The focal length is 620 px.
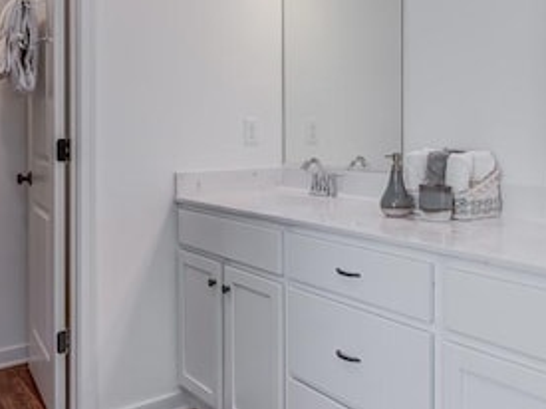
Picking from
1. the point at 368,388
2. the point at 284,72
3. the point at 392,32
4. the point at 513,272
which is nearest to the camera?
the point at 513,272

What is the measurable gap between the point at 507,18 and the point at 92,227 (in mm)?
1608

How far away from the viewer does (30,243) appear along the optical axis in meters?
2.99

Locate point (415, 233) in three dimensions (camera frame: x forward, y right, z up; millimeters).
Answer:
(1599, 372, -72)

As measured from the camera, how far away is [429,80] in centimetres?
209

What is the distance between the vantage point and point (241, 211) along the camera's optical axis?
2107mm

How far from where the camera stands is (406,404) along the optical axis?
1.57m

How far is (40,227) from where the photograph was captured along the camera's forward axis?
8.87ft

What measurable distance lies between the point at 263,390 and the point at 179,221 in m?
0.76

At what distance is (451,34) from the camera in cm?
199

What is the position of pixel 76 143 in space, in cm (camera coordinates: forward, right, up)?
(232, -70, 23)

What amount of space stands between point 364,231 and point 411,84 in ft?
2.51

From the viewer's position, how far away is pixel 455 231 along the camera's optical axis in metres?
1.64

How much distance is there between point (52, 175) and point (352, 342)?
134cm

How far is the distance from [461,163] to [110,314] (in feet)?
4.66

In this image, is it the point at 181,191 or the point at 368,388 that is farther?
the point at 181,191

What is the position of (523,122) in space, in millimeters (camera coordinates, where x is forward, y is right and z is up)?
(1798, 756, 248)

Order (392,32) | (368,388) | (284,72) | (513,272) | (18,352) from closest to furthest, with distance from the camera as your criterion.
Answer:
(513,272) < (368,388) < (392,32) < (284,72) < (18,352)

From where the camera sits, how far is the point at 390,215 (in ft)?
6.34

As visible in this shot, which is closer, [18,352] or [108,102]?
[108,102]

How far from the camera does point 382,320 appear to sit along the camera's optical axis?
1.62 meters

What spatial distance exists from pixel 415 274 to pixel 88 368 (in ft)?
4.63
